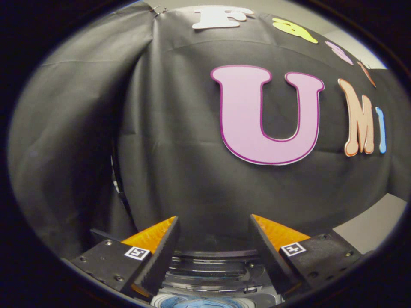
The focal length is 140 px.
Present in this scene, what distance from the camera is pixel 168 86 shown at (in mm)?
297

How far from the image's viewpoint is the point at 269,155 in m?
0.293

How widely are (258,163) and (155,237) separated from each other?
0.270m

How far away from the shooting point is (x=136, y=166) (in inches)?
12.73

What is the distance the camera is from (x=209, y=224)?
332 mm

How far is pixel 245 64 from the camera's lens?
0.886ft

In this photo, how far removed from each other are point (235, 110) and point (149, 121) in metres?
0.202

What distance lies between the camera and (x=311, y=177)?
0.290 m

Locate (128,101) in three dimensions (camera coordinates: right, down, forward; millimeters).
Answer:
(-202, -157, 302)

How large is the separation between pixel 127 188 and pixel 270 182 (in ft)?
1.207

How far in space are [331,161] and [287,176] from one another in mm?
163

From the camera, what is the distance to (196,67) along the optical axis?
0.286 metres

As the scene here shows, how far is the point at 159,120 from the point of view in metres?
0.309

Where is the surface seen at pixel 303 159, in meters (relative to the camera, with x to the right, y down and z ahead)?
(0.244, 0.014, 0.287)
